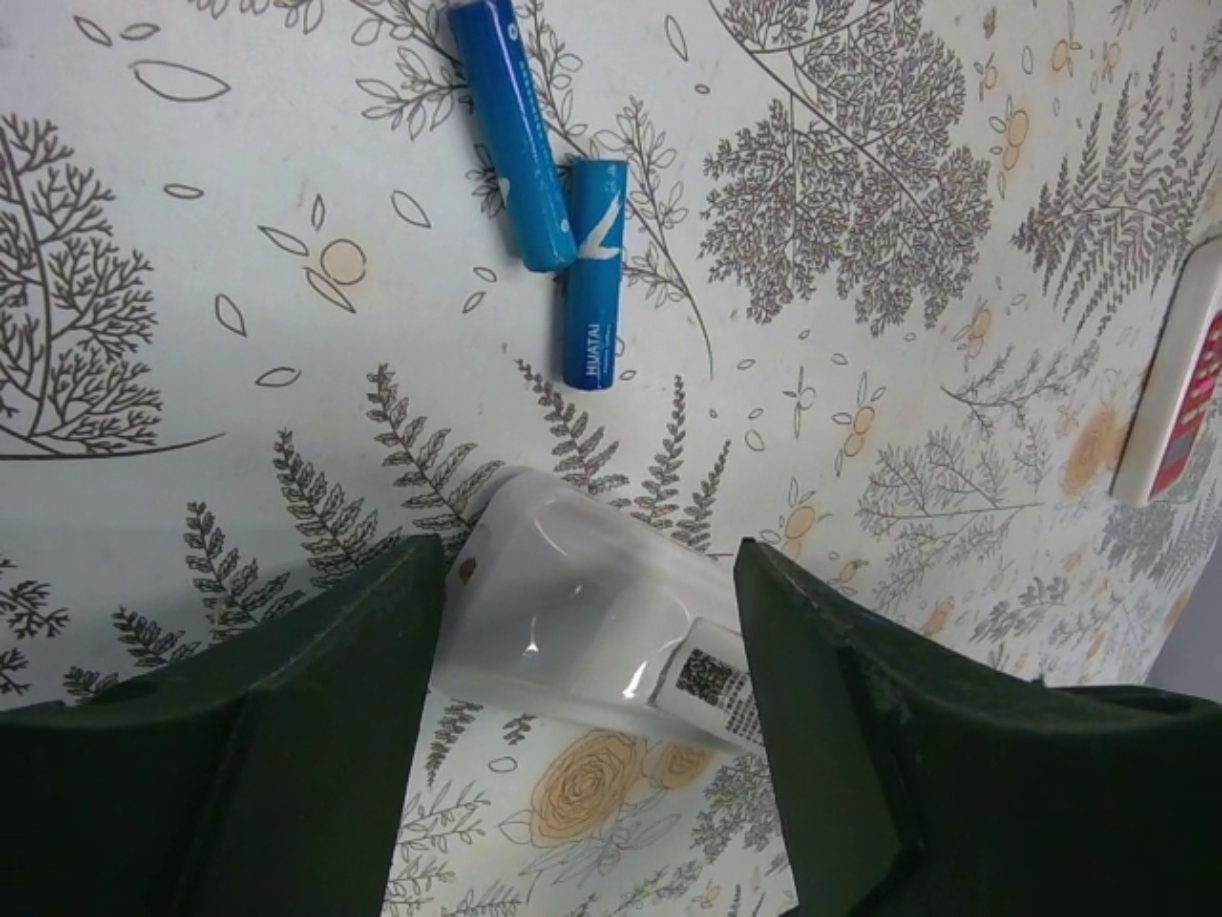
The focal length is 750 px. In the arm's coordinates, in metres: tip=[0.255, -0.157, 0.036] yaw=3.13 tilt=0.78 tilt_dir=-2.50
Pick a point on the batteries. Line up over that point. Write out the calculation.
Batteries: at (539, 201)
Where the gripper would land: (568, 541)
Offset right in the picture: about -0.003 m
Offset up in the picture: about 0.067 m
Picture right, in the arm's axes = (cos(yaw), sin(yaw)) = (cos(3.13), sin(3.13)) = (-1.000, 0.012)
Picture up, in the arm's axes = (-sin(yaw), cos(yaw)) = (-0.012, -1.000)
Move = offset right * picture right + offset up * picture up = -0.003 * (-1.000, 0.012) + 0.067 * (-0.012, -1.000) = (0.002, -0.067) m
New position = tip + move = (0.255, -0.157) + (0.002, -0.067) = (0.257, -0.224) m
Distance to move = sqrt(0.002^2 + (-0.067)^2) = 0.067 m
Already lined up (within 0.02 m)? 0.067 >= 0.02, so no
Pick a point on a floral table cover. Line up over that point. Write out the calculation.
Floral table cover: at (231, 230)
Where the gripper would land: (568, 541)
Offset right in the picture: about -0.051 m
Offset up in the picture: about 0.065 m
Picture right, in the arm's axes = (cos(yaw), sin(yaw)) = (cos(3.13), sin(3.13)) = (-1.000, 0.012)
Picture up, in the arm's axes = (-sin(yaw), cos(yaw)) = (-0.012, -1.000)
Move = offset right * picture right + offset up * picture up = -0.051 * (-1.000, 0.012) + 0.065 * (-0.012, -1.000) = (0.050, -0.066) m
New position = tip + move = (0.255, -0.157) + (0.050, -0.066) = (0.305, -0.223) m
Distance to move = sqrt(0.050^2 + (-0.066)^2) = 0.083 m
Already lined up (within 0.02 m)? 0.083 >= 0.02, so no
